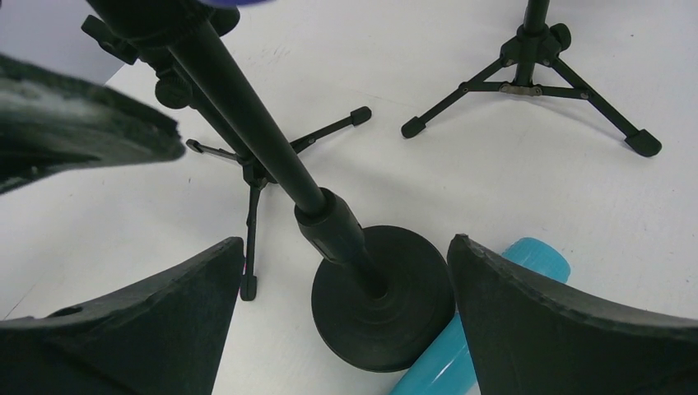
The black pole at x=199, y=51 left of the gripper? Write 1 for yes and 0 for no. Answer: 1
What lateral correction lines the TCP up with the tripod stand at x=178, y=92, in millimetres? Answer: Estimate: 109 mm left.
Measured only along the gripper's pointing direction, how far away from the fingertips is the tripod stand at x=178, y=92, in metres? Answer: Roughly 0.117 m ahead of the tips.
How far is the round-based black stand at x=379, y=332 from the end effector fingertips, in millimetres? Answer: Approximately 130 mm.
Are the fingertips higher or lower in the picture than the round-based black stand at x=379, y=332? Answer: In the picture, the fingertips appear higher than the round-based black stand at x=379, y=332.
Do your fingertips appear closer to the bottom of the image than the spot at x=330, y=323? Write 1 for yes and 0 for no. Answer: 0.
